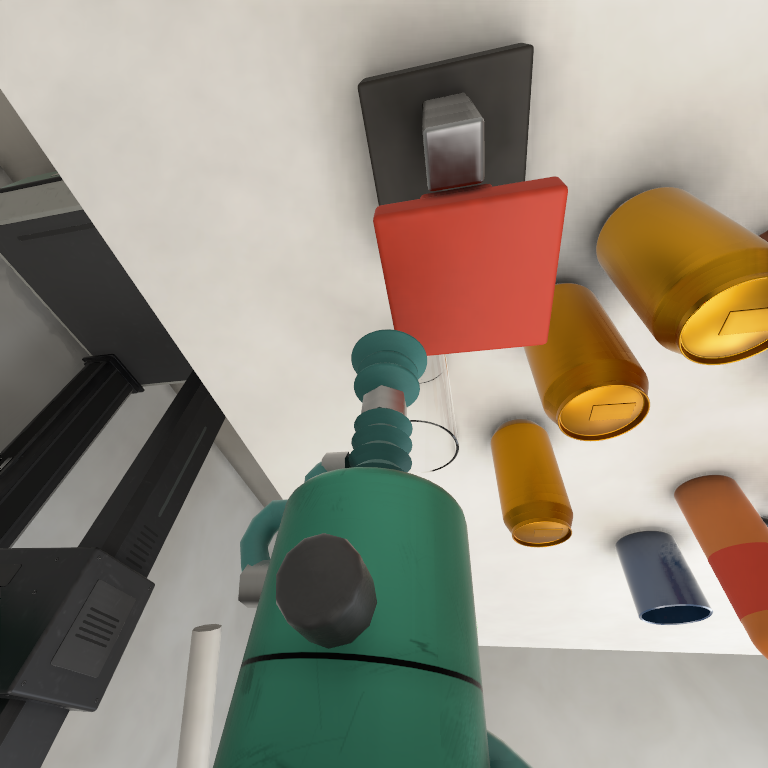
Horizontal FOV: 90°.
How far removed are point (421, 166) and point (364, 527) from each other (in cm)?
22.4

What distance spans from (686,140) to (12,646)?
0.836 meters

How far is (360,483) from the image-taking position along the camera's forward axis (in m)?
0.069

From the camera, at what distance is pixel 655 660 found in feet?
5.662

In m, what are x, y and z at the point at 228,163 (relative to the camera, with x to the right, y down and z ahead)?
(-0.105, -0.149, 0.256)

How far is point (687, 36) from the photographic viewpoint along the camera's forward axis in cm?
20.0

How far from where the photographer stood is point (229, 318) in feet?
1.131

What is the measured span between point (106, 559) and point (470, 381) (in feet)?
1.957

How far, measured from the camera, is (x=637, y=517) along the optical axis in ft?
1.752

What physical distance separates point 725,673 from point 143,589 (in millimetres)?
2338

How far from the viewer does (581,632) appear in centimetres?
91.2

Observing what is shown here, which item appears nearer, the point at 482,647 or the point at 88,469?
the point at 88,469

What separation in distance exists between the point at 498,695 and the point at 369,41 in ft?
7.492

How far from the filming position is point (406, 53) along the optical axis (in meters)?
0.212

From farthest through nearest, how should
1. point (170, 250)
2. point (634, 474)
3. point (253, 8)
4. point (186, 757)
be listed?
point (186, 757), point (634, 474), point (170, 250), point (253, 8)

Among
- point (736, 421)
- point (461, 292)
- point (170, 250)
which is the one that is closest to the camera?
point (461, 292)

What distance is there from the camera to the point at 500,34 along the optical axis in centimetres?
20.4

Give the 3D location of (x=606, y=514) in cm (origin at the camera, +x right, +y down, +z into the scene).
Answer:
(31.3, 18.4, 53.4)

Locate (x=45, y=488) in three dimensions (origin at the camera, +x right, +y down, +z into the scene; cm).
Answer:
(-74.7, 23.1, 83.7)

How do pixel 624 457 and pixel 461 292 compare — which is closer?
pixel 461 292

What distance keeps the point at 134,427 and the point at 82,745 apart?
2.860ft

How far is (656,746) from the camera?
5.037ft

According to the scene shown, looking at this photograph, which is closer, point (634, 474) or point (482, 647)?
point (634, 474)
